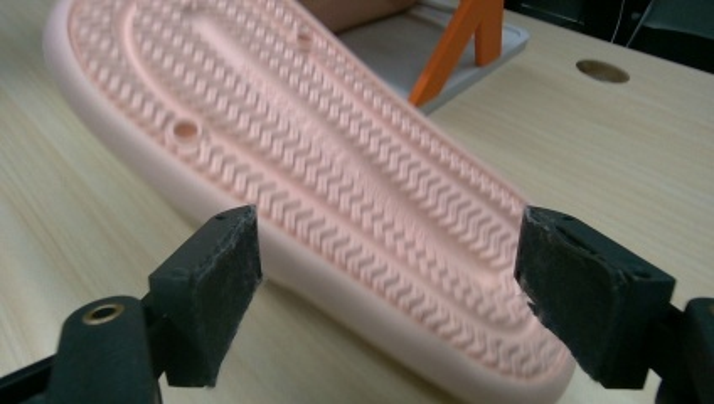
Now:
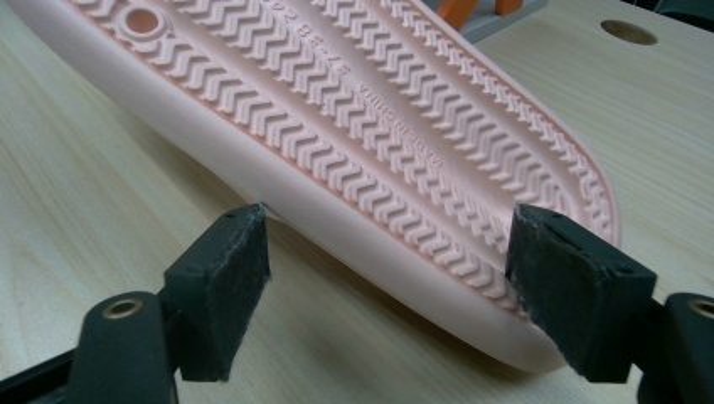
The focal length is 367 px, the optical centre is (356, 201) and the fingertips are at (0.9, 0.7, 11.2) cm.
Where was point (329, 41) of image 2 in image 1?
[332, 139]
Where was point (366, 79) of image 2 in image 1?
[363, 169]
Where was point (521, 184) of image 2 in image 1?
[495, 251]
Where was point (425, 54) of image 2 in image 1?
[411, 146]
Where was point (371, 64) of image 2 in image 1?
[367, 157]
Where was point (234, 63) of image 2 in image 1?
[258, 162]
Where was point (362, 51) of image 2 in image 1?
[359, 147]
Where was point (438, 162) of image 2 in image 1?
[424, 234]
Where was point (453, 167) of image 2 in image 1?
[437, 239]
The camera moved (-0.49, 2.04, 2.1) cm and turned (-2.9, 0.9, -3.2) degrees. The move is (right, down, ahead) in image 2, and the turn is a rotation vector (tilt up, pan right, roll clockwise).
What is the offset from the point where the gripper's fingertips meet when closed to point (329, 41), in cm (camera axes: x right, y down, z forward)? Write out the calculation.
In image 1: (332, 139)
Lens distortion: small
With the camera's turn undone = (332, 139) rotated by (2.9, -0.9, 3.2) degrees = (330, 118)
Shift in y = 118 − 41 = 77 px
Pixels from centre = 118 − 201 = -83 px
Depth = (focal length × move down − pixels from centre × move ahead) ÷ shift = (367 × 2.04 − (-83) × 2.1) ÷ 77 = (748.68 − (-174.3)) ÷ 77 = 922.98 ÷ 77 = 12.0 cm
Right of the camera = (x − centre x) × depth ÷ focal length = (329 − 356) × 12.0 ÷ 367 = -0.9 cm
Down from the camera = (y − centre y) × depth ÷ focal length = (41 − 201) × 12.0 ÷ 367 = -5.2 cm
Offset = (right, down, depth) − fingertips = (-0.9, -5.2, 12.0) − (0.9, 0.7, 11.2) = (-1.8, -5.9, 0.8) cm
Between the fingers? no
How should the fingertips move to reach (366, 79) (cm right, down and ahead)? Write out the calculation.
In image 1: (363, 169)
Lens distortion: small
With the camera's turn undone = (363, 169) rotated by (2.9, -0.9, 3.2) degrees = (360, 150)
Shift in y = 150 − 79 = 71 px
Pixels from centre = 150 − 201 = -51 px
Depth = (focal length × move down − pixels from centre × move ahead) ÷ shift = (367 × 2.04 − (-51) × 2.1) ÷ 71 = (748.68 − (-107.1)) ÷ 71 = 855.78 ÷ 71 = 12.1 cm
Right of the camera = (x − centre x) × depth ÷ focal length = (366 − 356) × 12.1 ÷ 367 = 0.3 cm
Down from the camera = (y − centre y) × depth ÷ focal length = (79 − 201) × 12.1 ÷ 367 = -4.0 cm
Offset = (right, down, depth) − fingertips = (0.3, -4.0, 12.1) − (0.9, 0.7, 11.2) = (-0.6, -4.7, 0.9) cm
Between the fingers? no
